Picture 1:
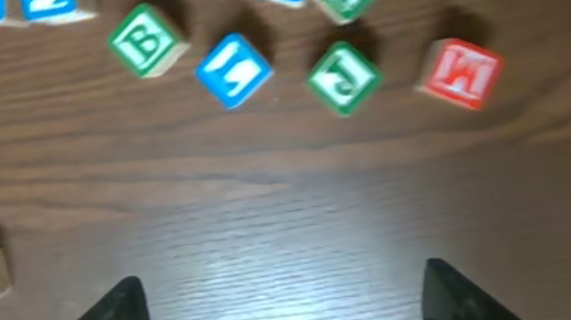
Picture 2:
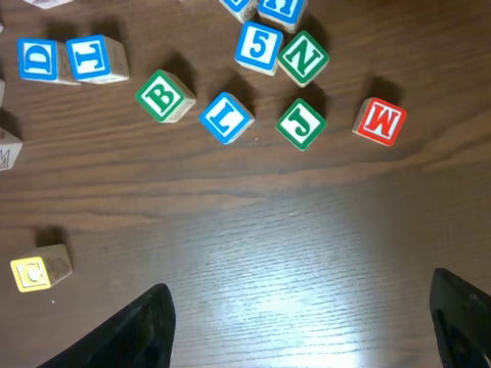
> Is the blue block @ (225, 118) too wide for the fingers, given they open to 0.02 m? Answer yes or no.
yes
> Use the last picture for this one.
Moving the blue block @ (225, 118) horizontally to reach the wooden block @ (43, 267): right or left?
left
